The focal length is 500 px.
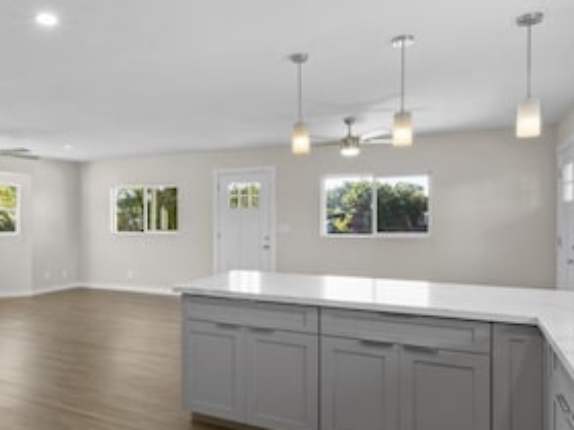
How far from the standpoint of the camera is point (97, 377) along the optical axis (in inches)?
156

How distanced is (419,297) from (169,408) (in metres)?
1.86

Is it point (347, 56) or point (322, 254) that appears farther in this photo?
point (322, 254)

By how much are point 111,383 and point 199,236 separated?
178 inches

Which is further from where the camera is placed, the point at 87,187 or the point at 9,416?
the point at 87,187

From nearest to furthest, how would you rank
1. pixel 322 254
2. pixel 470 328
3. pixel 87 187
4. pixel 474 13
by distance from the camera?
pixel 470 328 → pixel 474 13 → pixel 322 254 → pixel 87 187

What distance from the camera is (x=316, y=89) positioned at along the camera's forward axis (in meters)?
4.45

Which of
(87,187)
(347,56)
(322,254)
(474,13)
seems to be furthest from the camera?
(87,187)

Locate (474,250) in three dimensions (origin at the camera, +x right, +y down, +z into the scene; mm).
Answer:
(2408, 488, 7018)

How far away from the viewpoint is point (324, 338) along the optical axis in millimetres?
2750

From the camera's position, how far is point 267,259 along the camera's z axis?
25.7 feet

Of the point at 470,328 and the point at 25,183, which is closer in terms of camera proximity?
the point at 470,328

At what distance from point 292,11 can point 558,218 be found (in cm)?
506

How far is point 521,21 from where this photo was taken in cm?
306

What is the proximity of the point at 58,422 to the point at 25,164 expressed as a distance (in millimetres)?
6122

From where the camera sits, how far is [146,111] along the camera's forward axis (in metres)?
5.05

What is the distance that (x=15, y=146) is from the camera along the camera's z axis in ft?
22.7

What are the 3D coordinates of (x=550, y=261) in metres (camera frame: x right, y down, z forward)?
(3.23, 0.59, 6.78)

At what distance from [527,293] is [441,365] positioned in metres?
0.75

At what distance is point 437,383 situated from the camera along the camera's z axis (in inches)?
99.5

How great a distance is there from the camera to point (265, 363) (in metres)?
2.89

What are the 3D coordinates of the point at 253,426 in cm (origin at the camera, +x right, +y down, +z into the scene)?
(-23, 128, 298)

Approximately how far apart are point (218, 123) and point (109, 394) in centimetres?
334
